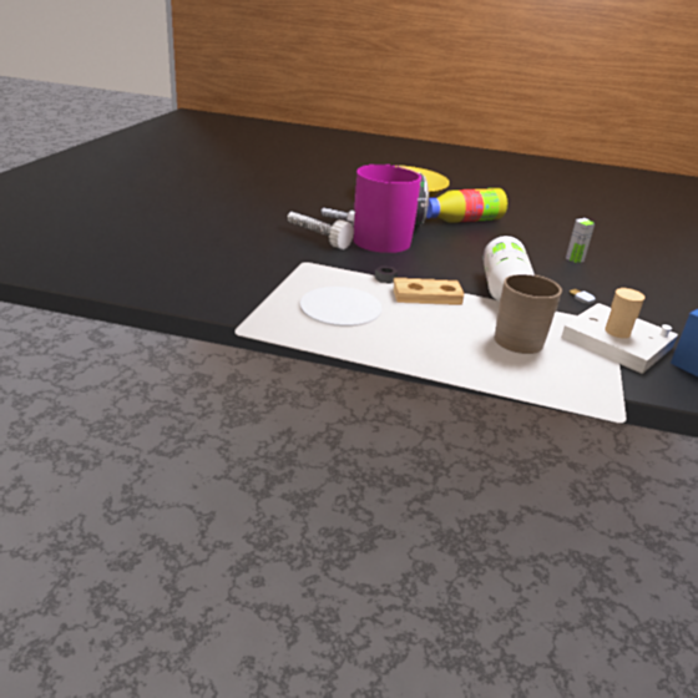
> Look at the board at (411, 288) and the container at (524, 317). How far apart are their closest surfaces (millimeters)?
67
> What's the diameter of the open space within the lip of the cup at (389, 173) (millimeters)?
87
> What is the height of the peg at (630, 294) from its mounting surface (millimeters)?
47
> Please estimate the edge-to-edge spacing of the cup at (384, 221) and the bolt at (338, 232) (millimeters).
6
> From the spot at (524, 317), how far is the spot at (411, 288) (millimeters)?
174
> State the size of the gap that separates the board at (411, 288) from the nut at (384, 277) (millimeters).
11
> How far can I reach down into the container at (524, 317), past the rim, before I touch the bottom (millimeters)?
67
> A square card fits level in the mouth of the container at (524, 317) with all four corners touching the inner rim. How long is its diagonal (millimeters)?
57
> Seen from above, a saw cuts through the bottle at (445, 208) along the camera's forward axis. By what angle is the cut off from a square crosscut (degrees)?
23
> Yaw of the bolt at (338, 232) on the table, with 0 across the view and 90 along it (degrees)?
36
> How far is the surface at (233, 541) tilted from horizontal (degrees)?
0
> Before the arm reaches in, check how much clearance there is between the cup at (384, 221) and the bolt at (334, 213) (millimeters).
27
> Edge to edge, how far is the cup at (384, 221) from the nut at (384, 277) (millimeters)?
82
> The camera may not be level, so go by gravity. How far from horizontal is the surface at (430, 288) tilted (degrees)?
2
